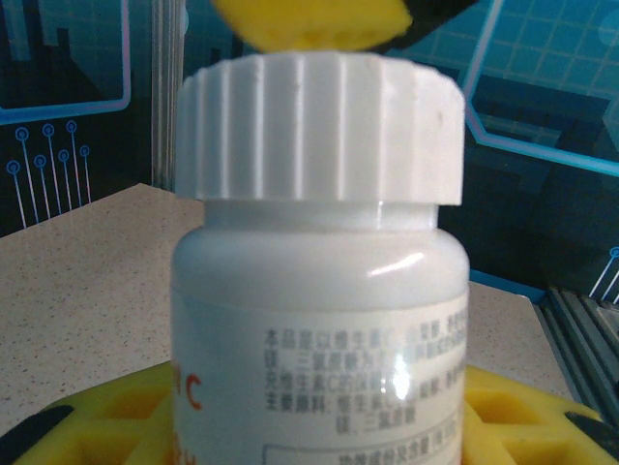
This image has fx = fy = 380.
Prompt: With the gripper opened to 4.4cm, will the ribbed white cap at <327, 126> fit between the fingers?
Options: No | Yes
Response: Yes

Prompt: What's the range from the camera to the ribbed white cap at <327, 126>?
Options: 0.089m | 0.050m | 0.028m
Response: 0.050m

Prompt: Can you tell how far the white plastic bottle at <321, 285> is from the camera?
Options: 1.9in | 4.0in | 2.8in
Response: 1.9in

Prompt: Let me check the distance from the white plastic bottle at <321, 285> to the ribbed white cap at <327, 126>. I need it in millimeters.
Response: 21mm

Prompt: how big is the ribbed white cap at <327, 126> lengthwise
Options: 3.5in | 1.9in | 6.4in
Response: 1.9in

